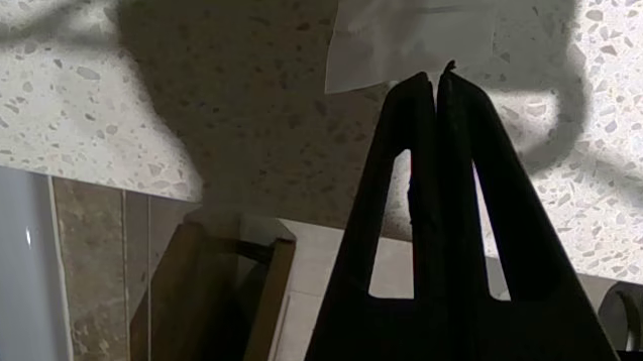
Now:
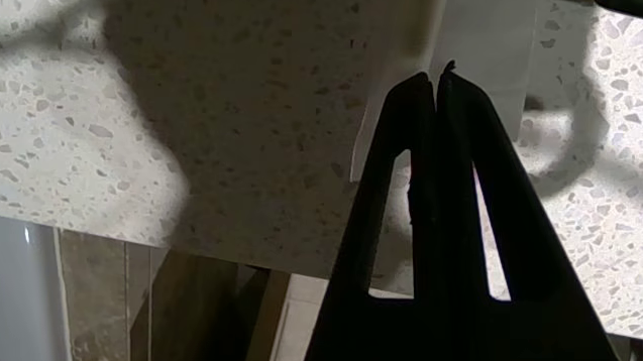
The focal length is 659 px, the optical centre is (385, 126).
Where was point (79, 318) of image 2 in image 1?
[78, 301]
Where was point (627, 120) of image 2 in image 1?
[603, 52]
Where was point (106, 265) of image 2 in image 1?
[104, 247]
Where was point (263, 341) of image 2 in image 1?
[264, 331]
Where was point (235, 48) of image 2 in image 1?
out of view
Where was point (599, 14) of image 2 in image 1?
out of view
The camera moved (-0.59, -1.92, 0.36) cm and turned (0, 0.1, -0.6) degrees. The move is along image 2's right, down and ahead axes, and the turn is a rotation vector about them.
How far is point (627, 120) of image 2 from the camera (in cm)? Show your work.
In image 1: (603, 52)
Lens distortion: small
Without the rotation = (603, 52) rotated by (0, -0.1, 0.6) degrees = (602, 54)
Disparity in y = 54 − 120 = -66 px
Pixels from centre = 54 − 126 = -72 px
Depth = (focal length × move down − pixels from centre × move ahead) / disparity = (659 × (-1.92) − (-72) × 0.36) / (-66) = (-1265.28 − (-25.92)) / (-66) = -1239.36 / (-66) = 18.8 cm
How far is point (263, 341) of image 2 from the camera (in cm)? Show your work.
In image 1: (264, 331)
Lens distortion: small
Without the rotation = (264, 331) rotated by (0, -0.1, 0.6) degrees = (261, 330)
Disparity in y = 330 − 341 = -11 px
Pixels from centre = 330 − 126 = 204 px
Depth = (focal length × move down − pixels from centre × move ahead) / disparity = (659 × (-1.92) − 204 × 0.36) / (-11) = (-1265.28 − 73.44) / (-11) = -1338.72 / (-11) = 121.7 cm
